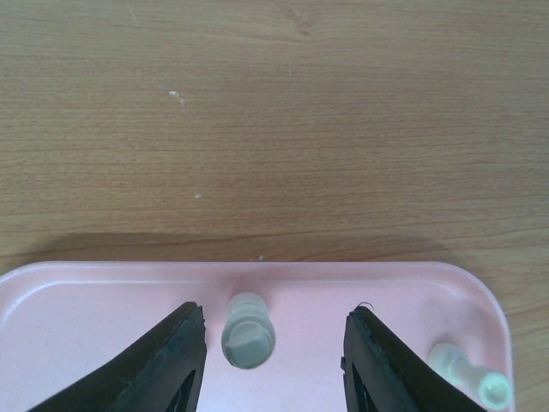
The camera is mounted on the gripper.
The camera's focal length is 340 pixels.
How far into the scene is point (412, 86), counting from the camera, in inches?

6.5 inches

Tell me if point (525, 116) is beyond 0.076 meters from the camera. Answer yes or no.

yes

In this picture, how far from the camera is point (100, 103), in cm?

15.0 centimeters

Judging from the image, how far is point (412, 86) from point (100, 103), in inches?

5.8 inches

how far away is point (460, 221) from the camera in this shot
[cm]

16.1 centimeters

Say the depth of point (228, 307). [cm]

14.1 centimeters

